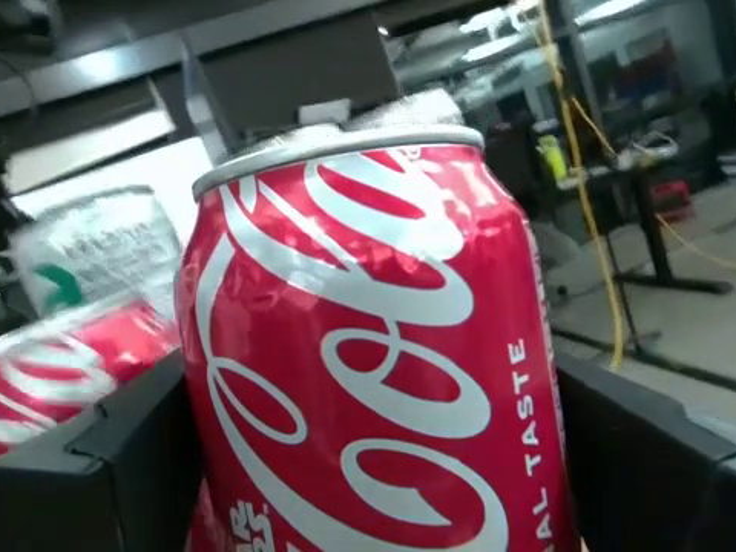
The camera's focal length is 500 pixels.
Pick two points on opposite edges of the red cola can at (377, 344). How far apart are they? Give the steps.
Real size: about 5.7 cm
Edges: (186, 357), (550, 334)
Size in pixels = sqrt((550 - 186)^2 + (357 - 334)^2) = 365 px
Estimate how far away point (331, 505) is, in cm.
6.7
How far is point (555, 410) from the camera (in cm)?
7.6
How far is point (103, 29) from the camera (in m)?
3.04
